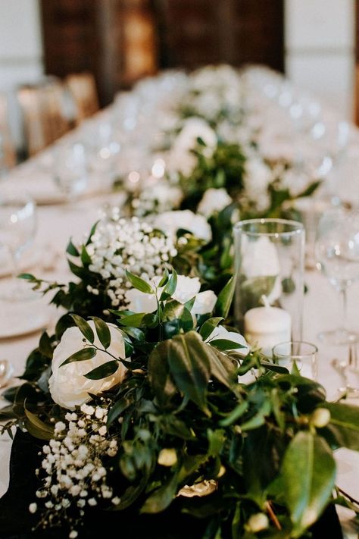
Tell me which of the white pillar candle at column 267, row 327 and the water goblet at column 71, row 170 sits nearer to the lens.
the white pillar candle

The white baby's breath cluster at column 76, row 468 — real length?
14.2 cm

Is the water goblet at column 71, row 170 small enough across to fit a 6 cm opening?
no

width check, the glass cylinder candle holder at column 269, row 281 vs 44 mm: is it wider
yes

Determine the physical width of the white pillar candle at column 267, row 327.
7.2 cm

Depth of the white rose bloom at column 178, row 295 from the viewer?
138.9 cm

